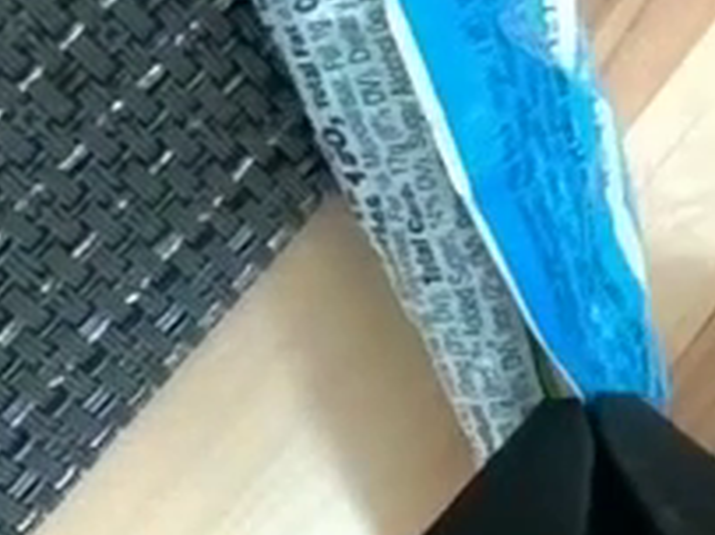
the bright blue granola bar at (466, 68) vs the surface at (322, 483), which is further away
surface at (322, 483)

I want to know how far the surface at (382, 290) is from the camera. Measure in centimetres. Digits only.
13.1

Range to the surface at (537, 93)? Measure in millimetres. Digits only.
109

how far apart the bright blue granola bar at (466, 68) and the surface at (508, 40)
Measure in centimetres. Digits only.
0.5

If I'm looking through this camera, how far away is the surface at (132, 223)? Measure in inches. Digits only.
4.5

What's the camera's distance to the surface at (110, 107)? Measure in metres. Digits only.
0.110

